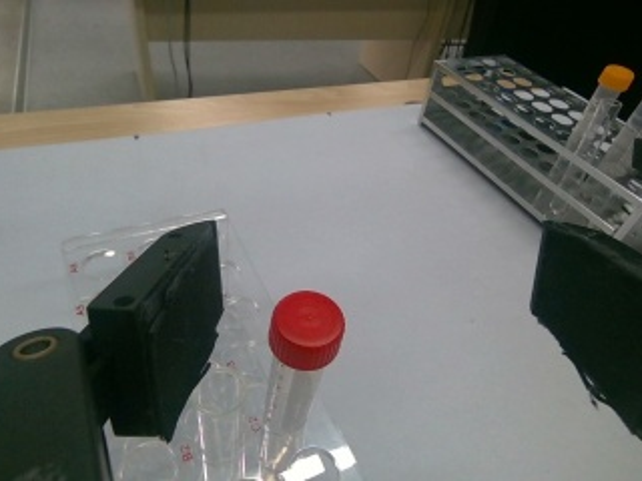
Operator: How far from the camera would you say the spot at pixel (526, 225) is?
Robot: 376 mm
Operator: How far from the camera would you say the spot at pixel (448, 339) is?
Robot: 278 mm
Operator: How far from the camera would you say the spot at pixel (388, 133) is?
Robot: 465 mm
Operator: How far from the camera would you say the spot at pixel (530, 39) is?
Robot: 1254 mm
